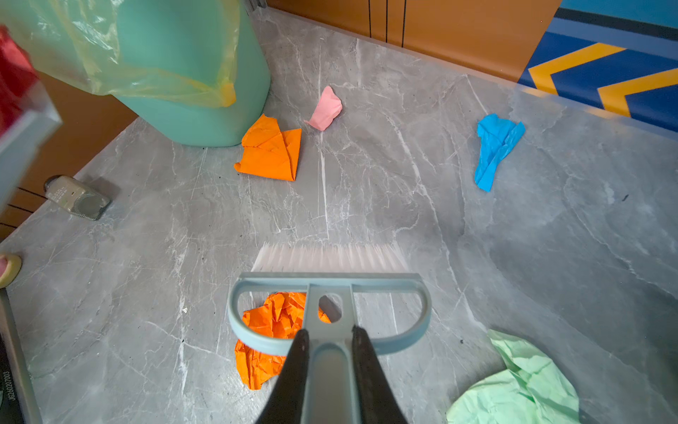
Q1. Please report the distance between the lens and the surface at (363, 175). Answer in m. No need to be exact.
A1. 0.33 m.

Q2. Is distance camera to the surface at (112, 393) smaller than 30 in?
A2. Yes.

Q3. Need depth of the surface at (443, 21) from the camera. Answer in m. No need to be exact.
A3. 0.38 m.

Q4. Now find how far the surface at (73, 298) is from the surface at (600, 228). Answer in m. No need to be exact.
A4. 0.68 m.

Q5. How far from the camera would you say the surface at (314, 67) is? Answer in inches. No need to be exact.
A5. 18 in.

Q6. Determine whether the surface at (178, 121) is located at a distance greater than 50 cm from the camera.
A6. No.

